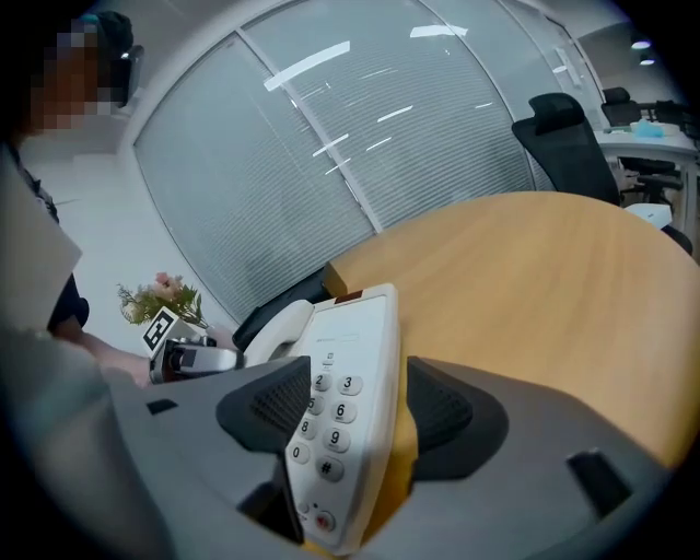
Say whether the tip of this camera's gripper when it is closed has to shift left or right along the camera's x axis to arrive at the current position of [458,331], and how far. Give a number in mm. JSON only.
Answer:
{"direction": "right", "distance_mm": 116}

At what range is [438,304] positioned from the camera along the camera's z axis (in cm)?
19.7

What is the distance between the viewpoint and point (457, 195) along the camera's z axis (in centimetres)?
72.9

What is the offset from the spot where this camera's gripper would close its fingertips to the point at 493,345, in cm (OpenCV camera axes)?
(13.2, 0.7, 0.7)

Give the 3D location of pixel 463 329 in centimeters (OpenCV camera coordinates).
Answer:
(11.3, 5.3, 14.7)

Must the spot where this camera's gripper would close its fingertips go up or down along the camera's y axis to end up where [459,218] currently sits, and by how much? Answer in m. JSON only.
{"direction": "up", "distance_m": 0.216}

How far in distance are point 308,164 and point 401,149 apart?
1.445ft

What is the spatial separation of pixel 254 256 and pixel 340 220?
501mm

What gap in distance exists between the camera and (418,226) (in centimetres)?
51.9

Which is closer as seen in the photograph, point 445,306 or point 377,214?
point 445,306

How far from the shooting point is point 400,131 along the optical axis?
2.006ft

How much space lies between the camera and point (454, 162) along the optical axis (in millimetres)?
664

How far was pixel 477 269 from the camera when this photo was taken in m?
0.20

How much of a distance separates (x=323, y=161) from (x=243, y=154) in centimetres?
41.5

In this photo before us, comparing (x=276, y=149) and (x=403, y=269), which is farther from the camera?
(x=276, y=149)

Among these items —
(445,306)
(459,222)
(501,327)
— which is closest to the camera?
(501,327)

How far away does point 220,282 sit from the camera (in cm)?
86.3

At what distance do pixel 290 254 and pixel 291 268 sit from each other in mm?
77

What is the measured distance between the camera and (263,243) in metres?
0.79

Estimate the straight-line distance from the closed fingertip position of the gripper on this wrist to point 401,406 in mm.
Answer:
80

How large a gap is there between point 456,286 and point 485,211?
11.92 inches

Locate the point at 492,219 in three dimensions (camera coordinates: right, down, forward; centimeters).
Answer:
(31.1, -12.9, 29.1)

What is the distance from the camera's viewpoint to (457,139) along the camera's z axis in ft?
2.01

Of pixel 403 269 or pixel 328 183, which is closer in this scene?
pixel 403 269

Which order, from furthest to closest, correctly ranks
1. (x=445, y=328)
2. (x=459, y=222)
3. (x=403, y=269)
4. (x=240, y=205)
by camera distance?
(x=240, y=205), (x=459, y=222), (x=403, y=269), (x=445, y=328)

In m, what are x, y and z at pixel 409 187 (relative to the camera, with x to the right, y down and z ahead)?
(0.275, -0.433, 0.716)

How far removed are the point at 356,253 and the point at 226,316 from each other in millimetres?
955
